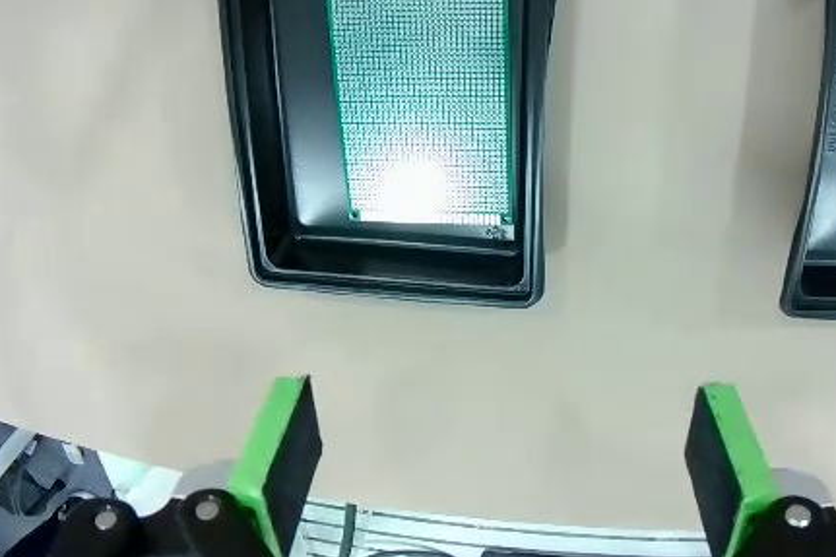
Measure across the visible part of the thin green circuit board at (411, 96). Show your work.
Physical size ≈ 7.8 cm
Edges: (337, 99), (508, 93)
Size in pixels = sqrt((508 - 337)^2 + (99 - 93)^2) = 171 px
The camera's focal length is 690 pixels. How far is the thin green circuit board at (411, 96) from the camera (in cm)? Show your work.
Distance from the camera = focal length * physical size / size in pixels = 690 * 7.8 / 171 = 31.5 cm
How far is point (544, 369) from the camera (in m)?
0.356
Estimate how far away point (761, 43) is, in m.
0.275
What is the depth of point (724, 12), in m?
0.273
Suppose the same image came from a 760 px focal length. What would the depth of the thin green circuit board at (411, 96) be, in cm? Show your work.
Distance from the camera = focal length * physical size / size in pixels = 760 * 7.8 / 171 = 34.7 cm
